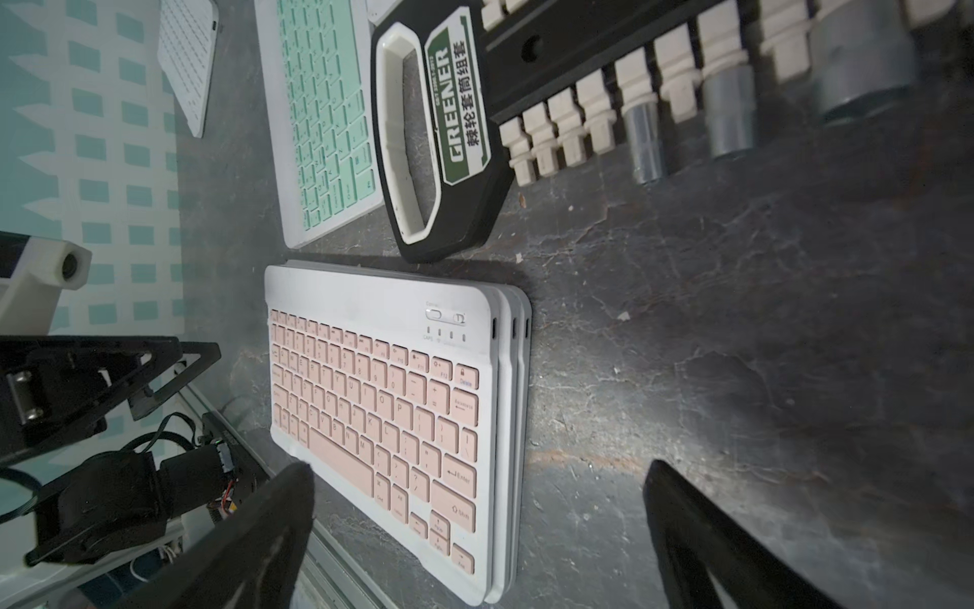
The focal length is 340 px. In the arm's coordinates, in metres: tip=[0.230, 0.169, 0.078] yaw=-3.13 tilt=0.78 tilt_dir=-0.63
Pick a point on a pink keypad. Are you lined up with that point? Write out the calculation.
Pink keypad: at (378, 423)
Spot straight below the gripper: (580, 414)
Offset right in the image ≈ -0.119 m
Offset up in the image ≈ -0.026 m
Image right, in the arm's axes = (cos(yaw), sin(yaw)) = (cos(-3.13), sin(-3.13)) = (-1.000, -0.012)
Image up, in the arm's axes = (-sin(yaw), cos(yaw)) = (0.012, -1.000)
Move = offset right * image right + offset up * image up = -0.119 * (-1.000, -0.012) + (-0.026) * (0.012, -1.000) = (0.119, 0.027) m
New position = tip + move = (0.230, 0.169) + (0.119, 0.027) = (0.349, 0.196) m
Distance to move = sqrt(0.119^2 + 0.027^2) = 0.122 m
Lined up (within 0.02 m)? 0.122 >= 0.02, so no
